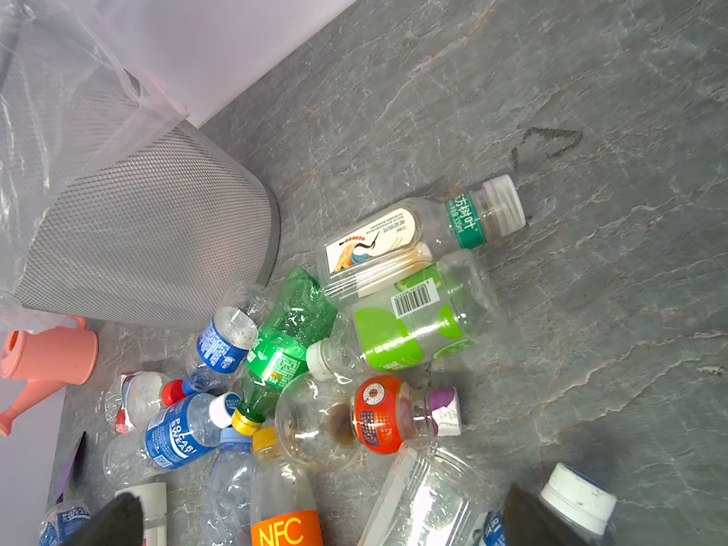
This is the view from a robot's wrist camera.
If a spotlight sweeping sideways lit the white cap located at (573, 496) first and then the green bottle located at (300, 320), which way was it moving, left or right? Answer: left
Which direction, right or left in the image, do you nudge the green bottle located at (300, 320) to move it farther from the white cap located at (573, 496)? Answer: left
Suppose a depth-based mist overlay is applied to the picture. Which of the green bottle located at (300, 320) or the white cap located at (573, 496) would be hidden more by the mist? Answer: the green bottle
